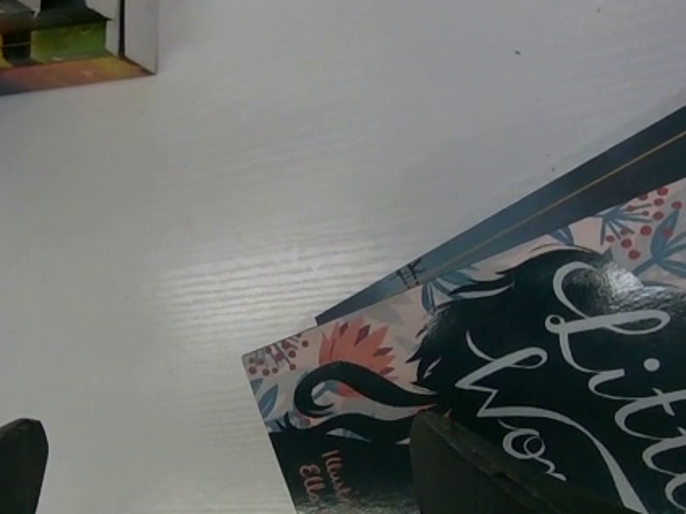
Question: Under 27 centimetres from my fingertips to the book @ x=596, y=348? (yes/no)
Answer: Yes

